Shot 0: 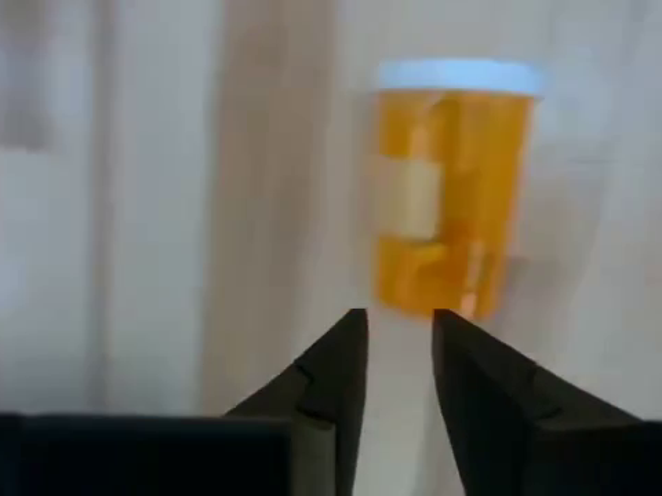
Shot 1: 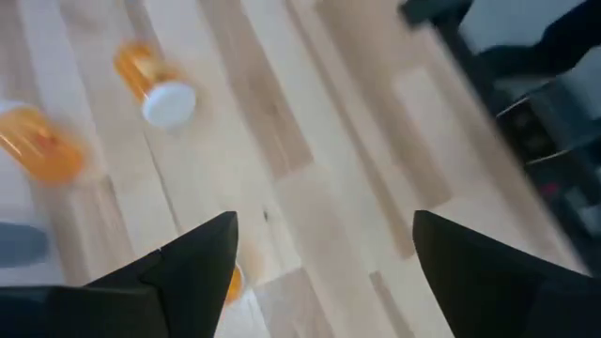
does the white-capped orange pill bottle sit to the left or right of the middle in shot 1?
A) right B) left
B) left
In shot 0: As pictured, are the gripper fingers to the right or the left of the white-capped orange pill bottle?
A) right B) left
B) left
